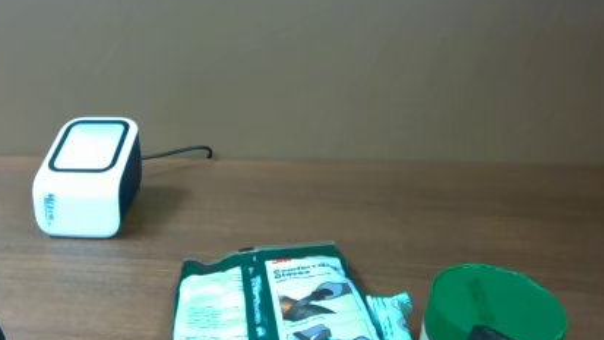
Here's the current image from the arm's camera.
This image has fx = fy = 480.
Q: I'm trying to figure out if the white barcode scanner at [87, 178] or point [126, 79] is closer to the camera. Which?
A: white barcode scanner at [87, 178]
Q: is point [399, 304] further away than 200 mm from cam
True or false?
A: True.
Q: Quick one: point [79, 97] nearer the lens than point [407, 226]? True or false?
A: False.
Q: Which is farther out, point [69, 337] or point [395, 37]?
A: point [395, 37]
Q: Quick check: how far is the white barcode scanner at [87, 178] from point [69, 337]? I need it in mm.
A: 160
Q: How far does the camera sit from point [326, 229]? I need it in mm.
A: 484
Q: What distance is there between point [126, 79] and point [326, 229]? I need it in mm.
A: 324
